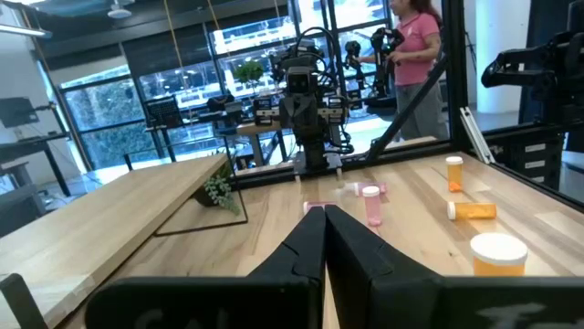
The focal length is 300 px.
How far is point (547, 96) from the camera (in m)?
0.701
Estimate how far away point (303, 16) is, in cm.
373.9
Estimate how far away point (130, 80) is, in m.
4.076
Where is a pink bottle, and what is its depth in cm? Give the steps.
Pixel: (371, 192)
Endpoints: (371, 186), (372, 226)
Apparent span = √((372 − 371)² + (226 − 186)²) = 40 px
True span ≈ 6.6 cm
Distance = focal length × true span ÷ apparent span = 300 × 6.6 ÷ 40 = 49.5 cm
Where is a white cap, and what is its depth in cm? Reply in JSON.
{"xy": [499, 249], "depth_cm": 27.3}
